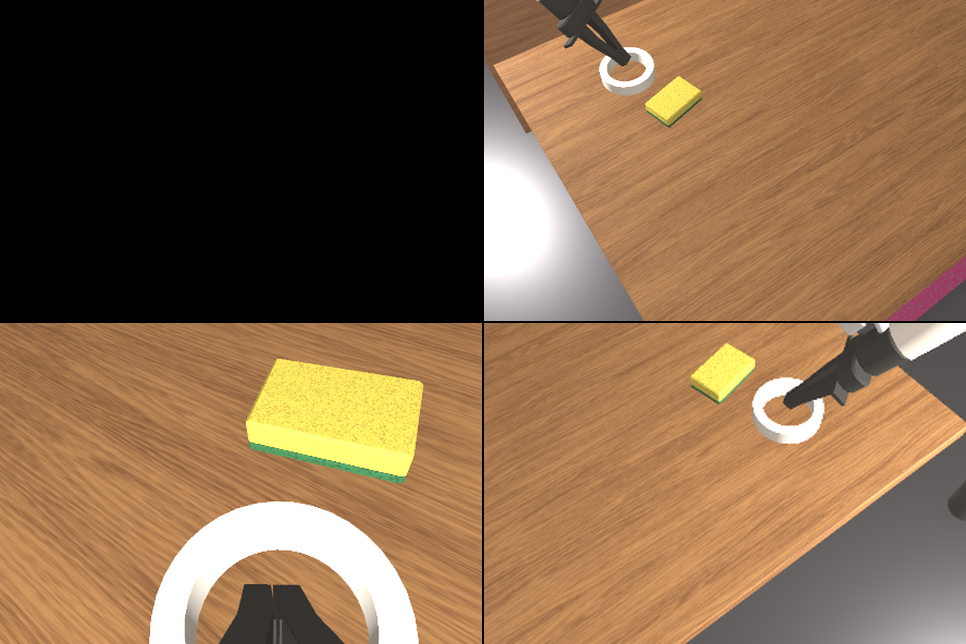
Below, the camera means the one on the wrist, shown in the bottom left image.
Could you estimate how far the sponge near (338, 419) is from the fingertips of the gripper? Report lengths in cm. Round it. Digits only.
11
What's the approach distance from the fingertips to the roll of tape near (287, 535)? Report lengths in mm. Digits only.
37
